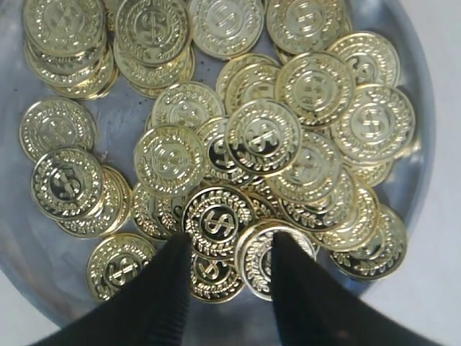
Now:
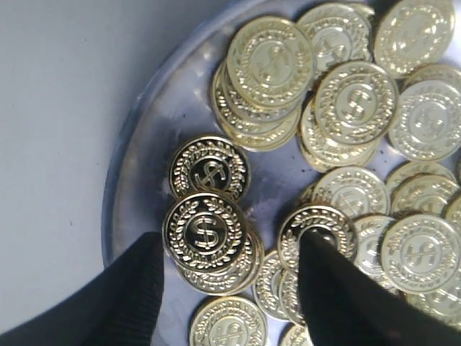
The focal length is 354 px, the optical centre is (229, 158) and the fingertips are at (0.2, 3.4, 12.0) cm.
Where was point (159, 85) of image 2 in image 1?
out of view
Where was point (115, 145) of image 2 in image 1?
out of view
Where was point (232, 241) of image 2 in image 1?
[91, 183]
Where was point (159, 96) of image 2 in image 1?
out of view
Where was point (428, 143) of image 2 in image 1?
[233, 37]
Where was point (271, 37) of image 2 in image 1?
out of view
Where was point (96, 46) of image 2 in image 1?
out of view
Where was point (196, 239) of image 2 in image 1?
[61, 191]
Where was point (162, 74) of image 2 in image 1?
out of view
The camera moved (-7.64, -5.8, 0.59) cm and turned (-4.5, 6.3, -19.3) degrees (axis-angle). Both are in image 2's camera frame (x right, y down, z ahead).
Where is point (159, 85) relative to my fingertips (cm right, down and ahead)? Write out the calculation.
Same point in image 1: out of view, so can't triangulate
Depth by eye ≈ 13.0 cm
Right of the camera = (x − centre x) × depth / focal length = (159 − 229) × 13.0 / 354 = -2.6 cm
Down from the camera = (y − centre y) × depth / focal length = (85 − 158) × 13.0 / 354 = -2.7 cm
Offset = (right, down, depth) − fingertips = (-2.6, -2.7, 13.0) − (0.2, 3.4, 12.0) = (-2.8, -6.1, 1.0) cm
Between the fingers? no
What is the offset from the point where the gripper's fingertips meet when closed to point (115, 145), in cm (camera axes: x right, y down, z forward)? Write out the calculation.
Same point in image 1: out of view, so can't triangulate
Depth by eye ≈ 13.3 cm
Right of the camera = (x − centre x) × depth / focal length = (115 − 229) × 13.3 / 354 = -4.3 cm
Down from the camera = (y − centre y) × depth / focal length = (145 − 158) × 13.3 / 354 = -0.5 cm
Offset = (right, down, depth) − fingertips = (-4.3, -0.5, 13.3) − (0.2, 3.4, 12.0) = (-4.5, -3.9, 1.3) cm
Between the fingers? no
